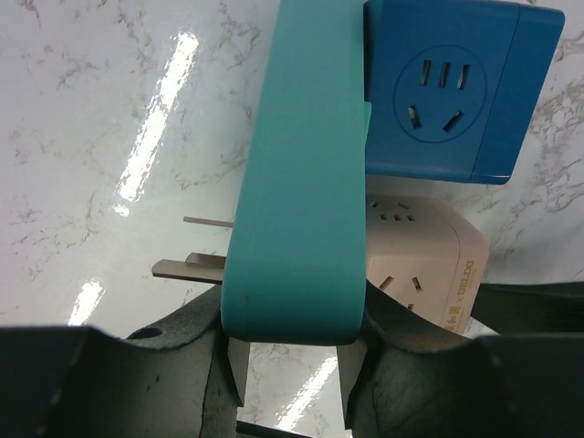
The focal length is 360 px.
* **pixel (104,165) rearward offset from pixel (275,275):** 8.8 centimeters
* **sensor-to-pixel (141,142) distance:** 17.0 centimeters
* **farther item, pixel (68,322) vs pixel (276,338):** Pixel (68,322)
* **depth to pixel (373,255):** 14.6 centimeters
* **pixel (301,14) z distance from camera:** 12.1 centimeters
